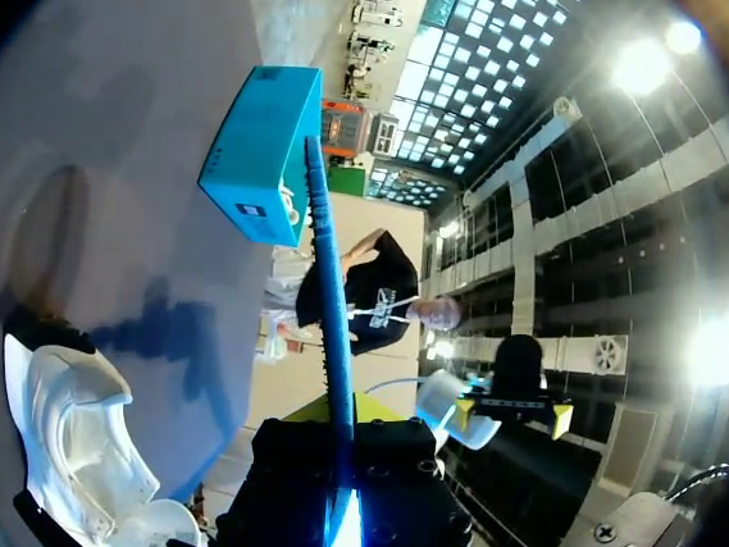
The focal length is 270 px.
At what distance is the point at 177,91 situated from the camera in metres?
0.223

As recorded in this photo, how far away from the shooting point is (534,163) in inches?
218.68

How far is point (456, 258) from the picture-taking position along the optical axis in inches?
314.22

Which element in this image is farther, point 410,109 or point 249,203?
point 410,109

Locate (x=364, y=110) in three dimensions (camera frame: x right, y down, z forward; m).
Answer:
(0.034, -2.230, 3.232)

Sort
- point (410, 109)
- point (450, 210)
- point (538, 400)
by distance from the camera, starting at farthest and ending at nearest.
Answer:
point (450, 210) → point (410, 109) → point (538, 400)

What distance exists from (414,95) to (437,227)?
14.145 feet

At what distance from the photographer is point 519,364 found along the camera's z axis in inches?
11.21

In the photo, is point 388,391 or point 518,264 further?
point 518,264

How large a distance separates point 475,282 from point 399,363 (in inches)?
215.42

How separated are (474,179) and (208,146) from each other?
28.882 feet

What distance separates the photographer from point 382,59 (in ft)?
16.356

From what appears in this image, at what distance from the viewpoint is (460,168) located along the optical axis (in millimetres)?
7936

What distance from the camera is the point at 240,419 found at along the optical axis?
0.806 meters

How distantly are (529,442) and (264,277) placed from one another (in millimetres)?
5988

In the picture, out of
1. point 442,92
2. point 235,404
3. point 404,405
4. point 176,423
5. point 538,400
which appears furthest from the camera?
point 442,92

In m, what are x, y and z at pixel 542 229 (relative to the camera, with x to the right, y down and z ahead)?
(4.132, -1.059, 5.245)

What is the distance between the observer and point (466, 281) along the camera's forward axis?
7.329 meters

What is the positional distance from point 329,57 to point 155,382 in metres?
6.006

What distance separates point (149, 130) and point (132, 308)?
0.217m

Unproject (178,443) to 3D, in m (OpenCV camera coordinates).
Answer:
(-0.349, 0.321, 0.347)

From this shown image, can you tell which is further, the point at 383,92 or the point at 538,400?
the point at 383,92

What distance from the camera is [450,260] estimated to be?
8.246 metres
